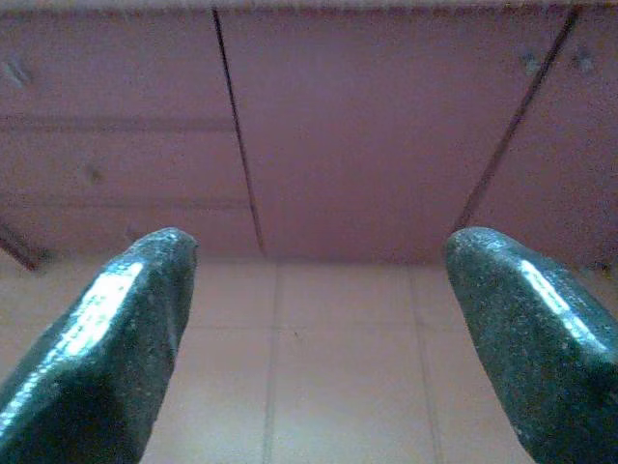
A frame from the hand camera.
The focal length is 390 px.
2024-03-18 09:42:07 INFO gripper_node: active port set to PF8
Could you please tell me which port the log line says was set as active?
PF8
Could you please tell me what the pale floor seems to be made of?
Tiles, possibly ceramic
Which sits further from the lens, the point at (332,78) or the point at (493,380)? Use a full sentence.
Of the point at (493,380) and the point at (332,78), the camera is farther from the point at (332,78).
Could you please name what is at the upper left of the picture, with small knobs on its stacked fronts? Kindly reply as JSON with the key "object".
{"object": "drawers"}
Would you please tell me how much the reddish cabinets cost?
I'm sorry, but the photo can't tell me what the cabinets cost.
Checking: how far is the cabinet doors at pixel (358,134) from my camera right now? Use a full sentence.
The cabinet doors at pixel (358,134) lies at roughly 20.7 inches from the camera.
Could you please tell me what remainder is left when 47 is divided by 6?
The remainder is 5 when 47 is divided by 6.
